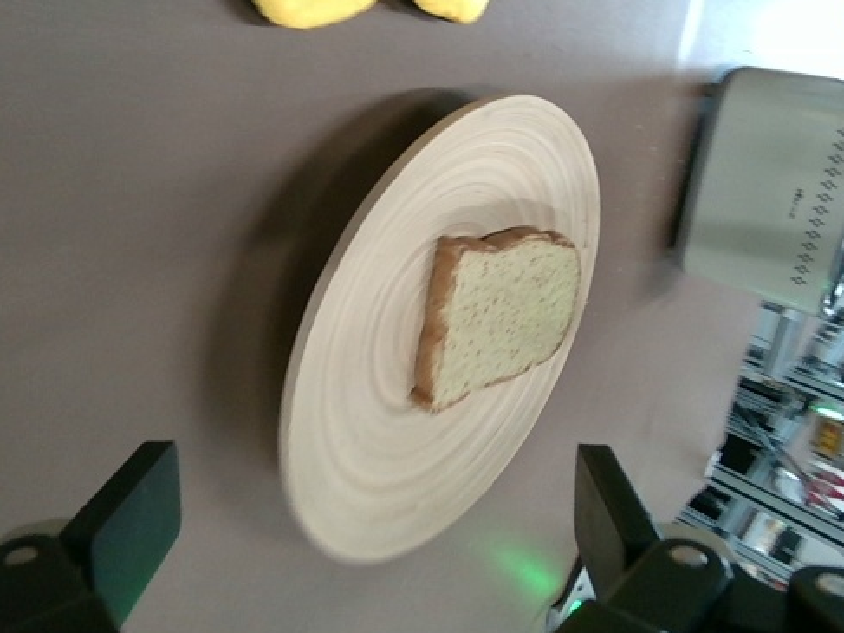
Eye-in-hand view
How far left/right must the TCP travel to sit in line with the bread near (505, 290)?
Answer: Right by 6.7 cm
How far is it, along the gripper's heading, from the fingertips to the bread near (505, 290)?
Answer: Approximately 28.4 cm
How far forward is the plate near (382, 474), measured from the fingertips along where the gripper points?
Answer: Approximately 24.6 cm
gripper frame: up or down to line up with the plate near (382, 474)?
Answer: Down
